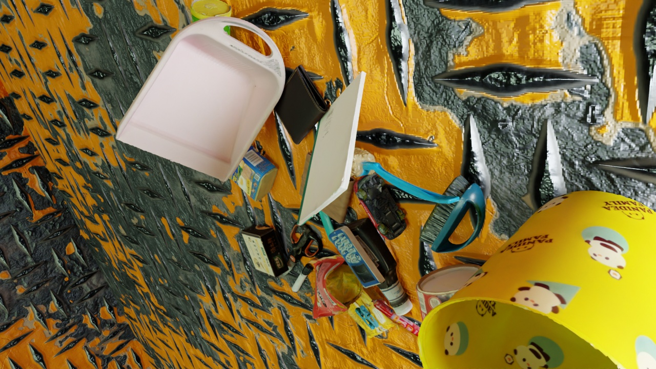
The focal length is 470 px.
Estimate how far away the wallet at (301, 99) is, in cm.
83.5
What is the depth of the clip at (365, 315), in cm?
93.9
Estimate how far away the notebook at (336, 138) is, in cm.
71.7
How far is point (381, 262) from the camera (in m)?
0.86
